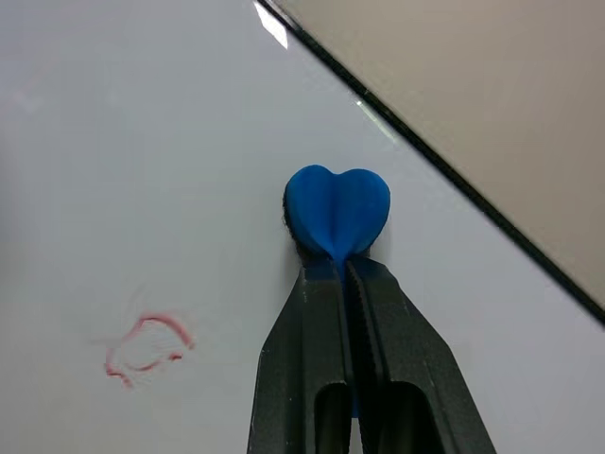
| the drawings range from camera (mm) | 117 |
| the eraser aperture needed (mm) | 28 |
